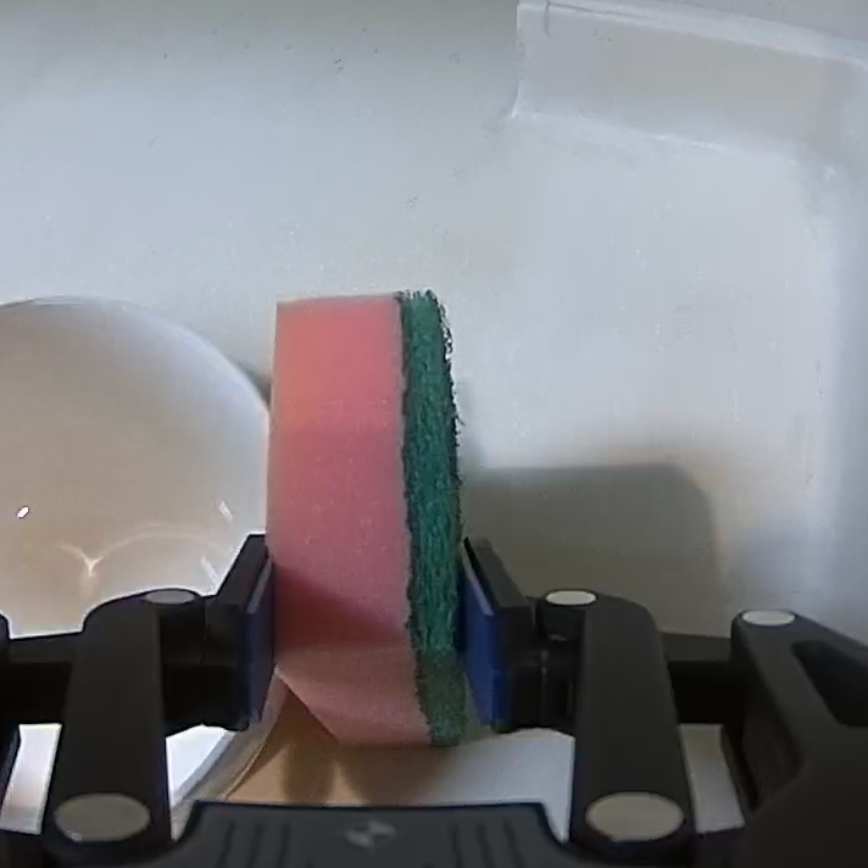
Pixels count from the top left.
Query: Which side of the bowl at (78, 445) do I nudge, right or left, so it ends up closer to the middle of the image?
[1] right [2] left
Result: 2
Query: If I push the bowl at (78, 445) from its right side, will it move away from the centre or toward the centre of the photo?
[1] toward the centre [2] away from the centre
Result: 2
